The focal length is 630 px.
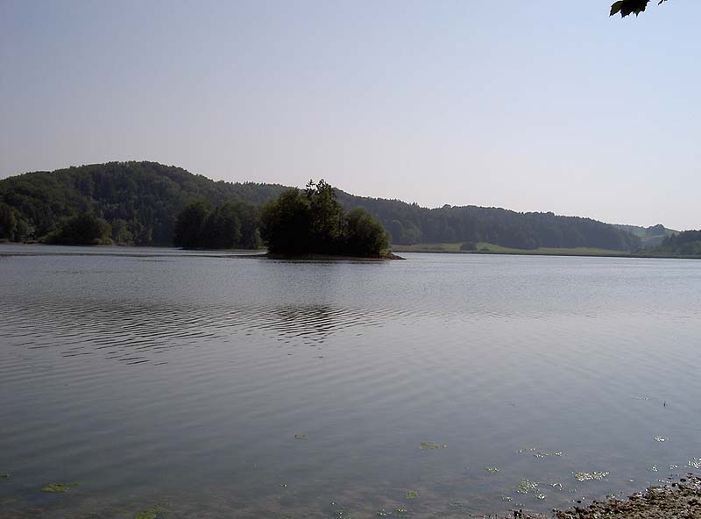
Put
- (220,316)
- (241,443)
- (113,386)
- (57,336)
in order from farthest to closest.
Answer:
1. (220,316)
2. (57,336)
3. (113,386)
4. (241,443)

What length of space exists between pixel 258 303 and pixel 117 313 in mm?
7993

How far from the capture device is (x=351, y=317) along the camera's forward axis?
27.9m

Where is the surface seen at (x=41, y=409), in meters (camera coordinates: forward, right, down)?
(11.45, -5.63, 2.74)

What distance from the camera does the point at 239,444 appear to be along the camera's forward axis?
9.95 metres

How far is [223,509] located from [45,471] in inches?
111

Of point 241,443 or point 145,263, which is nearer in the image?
point 241,443

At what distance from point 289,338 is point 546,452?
40.1 feet

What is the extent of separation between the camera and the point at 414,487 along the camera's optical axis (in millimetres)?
8398

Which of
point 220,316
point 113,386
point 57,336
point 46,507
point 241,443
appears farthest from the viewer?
point 220,316

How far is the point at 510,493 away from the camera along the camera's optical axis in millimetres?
8250

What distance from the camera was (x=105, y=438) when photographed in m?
10.0

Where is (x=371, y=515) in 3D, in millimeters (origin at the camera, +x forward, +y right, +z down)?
(7473, 245, 3041)

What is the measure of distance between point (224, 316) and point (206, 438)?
54.3 feet

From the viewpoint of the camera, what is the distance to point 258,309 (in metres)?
30.1

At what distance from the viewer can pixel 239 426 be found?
10984mm

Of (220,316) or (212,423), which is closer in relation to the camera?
(212,423)

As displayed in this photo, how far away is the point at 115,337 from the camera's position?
20.1 meters

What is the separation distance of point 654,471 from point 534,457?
169 centimetres

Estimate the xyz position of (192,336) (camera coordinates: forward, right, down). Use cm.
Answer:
(2092, -527, 256)

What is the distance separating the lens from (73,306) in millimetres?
28422

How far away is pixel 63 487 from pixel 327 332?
1505 centimetres

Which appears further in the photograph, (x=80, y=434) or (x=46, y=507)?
(x=80, y=434)
